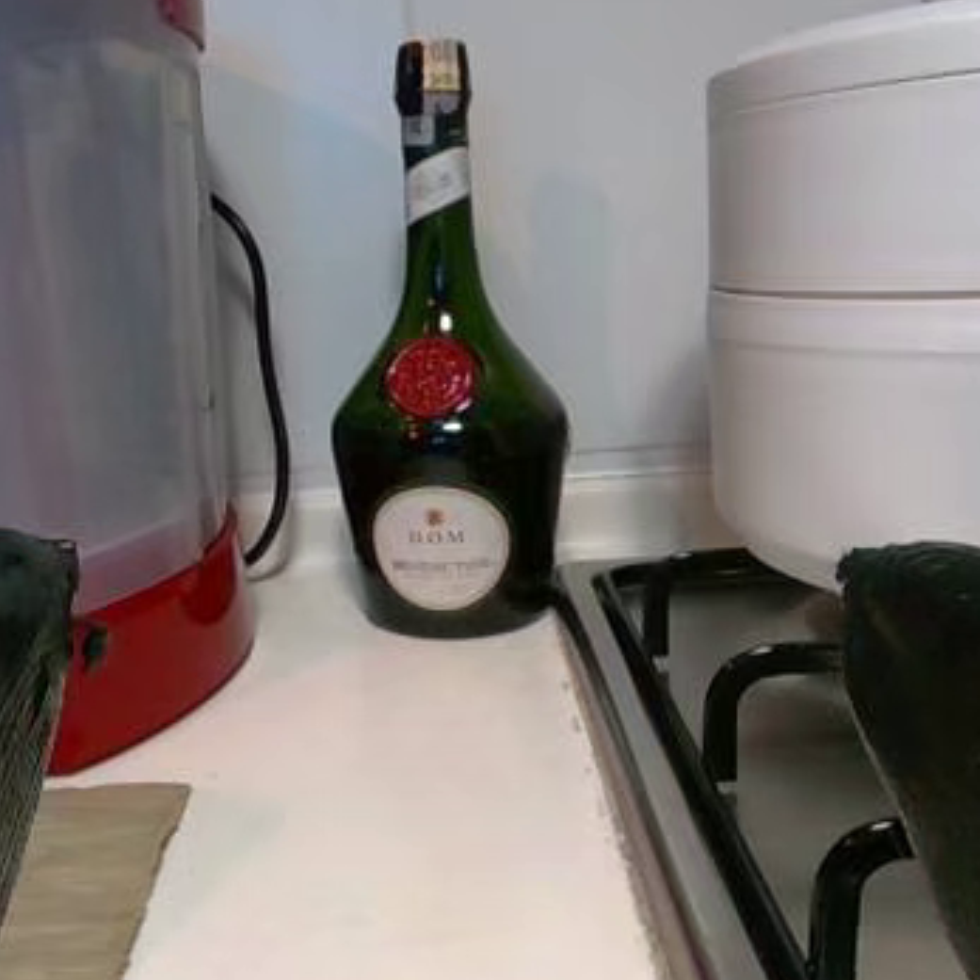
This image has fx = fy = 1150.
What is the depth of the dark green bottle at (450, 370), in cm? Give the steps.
Real size ≈ 24.2 cm
Opposite edges: (450, 40), (450, 634)
Apparent size = 634 - 40 = 594 px
Distance = focal length * real size / apparent size = 1150 * 24.2 / 594 = 46.9 cm
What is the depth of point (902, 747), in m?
0.091
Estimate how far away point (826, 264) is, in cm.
34.0
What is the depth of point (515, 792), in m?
0.352
